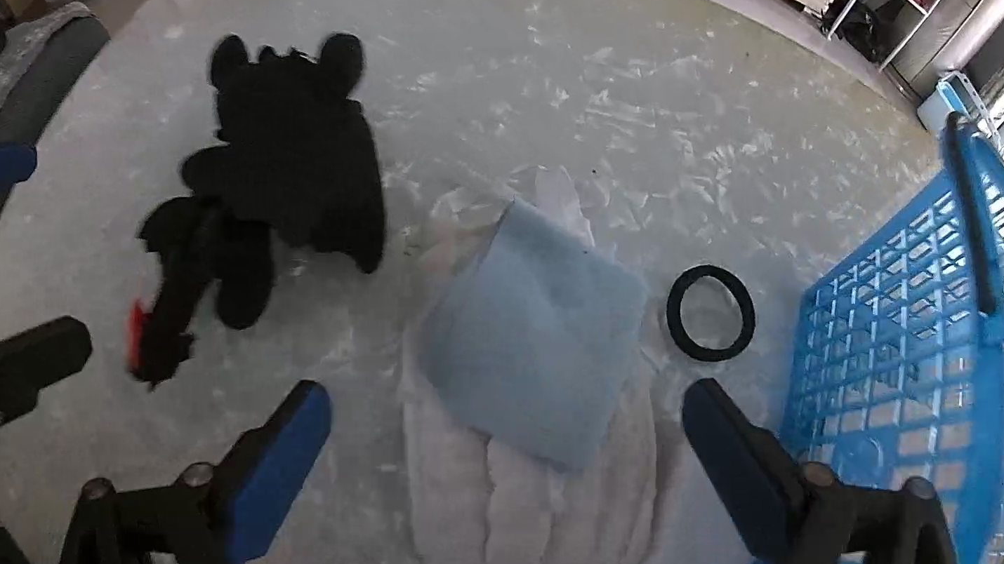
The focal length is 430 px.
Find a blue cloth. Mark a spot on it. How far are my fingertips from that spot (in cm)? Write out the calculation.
Where the fingertips would meet: pixel (513, 377), depth ≈ 12.9 cm
Blue cloth: pixel (530, 340), depth ≈ 15.7 cm
Ahead = object depth - fingertip depth = 15.7 - 12.9 = 2.8 cm
Right of the fingertips ≈ 0.7 cm
Down from the fingertips ≈ -0.7 cm
Straight-line distance = sqrt(ahead^2 + right^2 + down^2) = sqrt(2.8^2 + 0.7^2 + (-0.7)^2) = 3.0 cm
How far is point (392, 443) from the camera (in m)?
0.14
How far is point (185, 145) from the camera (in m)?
0.18
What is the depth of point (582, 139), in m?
0.20
